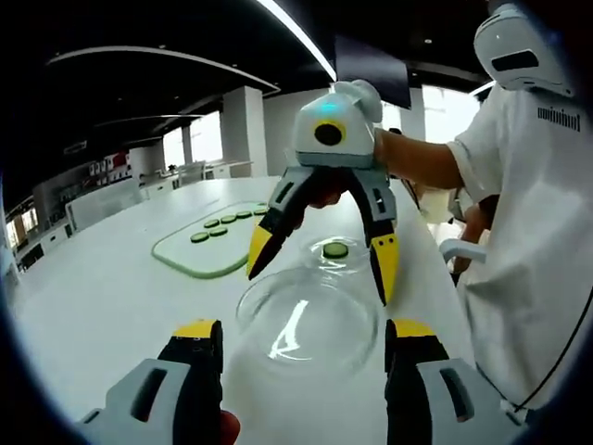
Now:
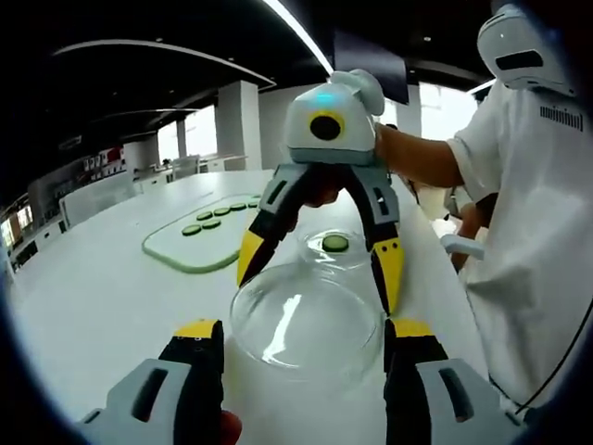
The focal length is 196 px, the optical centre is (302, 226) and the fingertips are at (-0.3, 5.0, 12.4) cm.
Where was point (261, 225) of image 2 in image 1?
[270, 222]
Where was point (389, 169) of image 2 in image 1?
[389, 171]
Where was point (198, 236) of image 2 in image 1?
[206, 243]
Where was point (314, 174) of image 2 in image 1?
[319, 177]
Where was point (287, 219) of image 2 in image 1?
[294, 217]
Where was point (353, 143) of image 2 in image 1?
[354, 148]
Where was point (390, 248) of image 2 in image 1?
[386, 243]
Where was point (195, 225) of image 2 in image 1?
[202, 233]
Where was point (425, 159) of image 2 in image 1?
[427, 162]
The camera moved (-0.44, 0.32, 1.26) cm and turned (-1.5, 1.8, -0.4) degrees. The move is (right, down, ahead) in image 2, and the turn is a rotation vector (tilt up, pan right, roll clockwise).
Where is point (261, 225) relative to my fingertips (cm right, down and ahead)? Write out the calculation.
Same point in image 1: (270, 222)
Lens distortion: small
Corrected for the turn = (270, 222) rotated by (1.5, -1.8, 0.4) degrees = (264, 217)
Parallax in y = 217 − 225 = -8 px, too small to triangulate
Estimated depth ≈ 16.4 cm
Right of the camera = (x − centre x) × depth ÷ focal length = (261 − 302) × 16.4 ÷ 196 = -3.4 cm
Down from the camera = (y − centre y) × depth ÷ focal length = (225 − 226) × 16.4 ÷ 196 = -0.1 cm
Offset = (right, down, depth) − fingertips = (-3.4, -0.1, 16.4) − (-0.3, 5.0, 12.4) = (-3.1, -5.1, 4.0) cm
Would closing now pinch that exact spot? no
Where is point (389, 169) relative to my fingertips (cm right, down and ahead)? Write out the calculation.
Same point in image 1: (389, 171)
Lens distortion: small
Corrected for the turn = (389, 171) rotated by (1.5, -1.8, 0.4) degrees = (383, 167)
Parallax in x = 383 − 389 = -6 px, too small to triangulate
Estimated depth ≈ 24.1 cm
Right of the camera ≈ 11.9 cm
Down from the camera ≈ -7.8 cm
Offset = (right, down, depth) − fingertips = (11.9, -7.8, 24.1) − (-0.3, 5.0, 12.4) = (12.2, -12.8, 11.7) cm
Would closing now pinch that exact spot? no
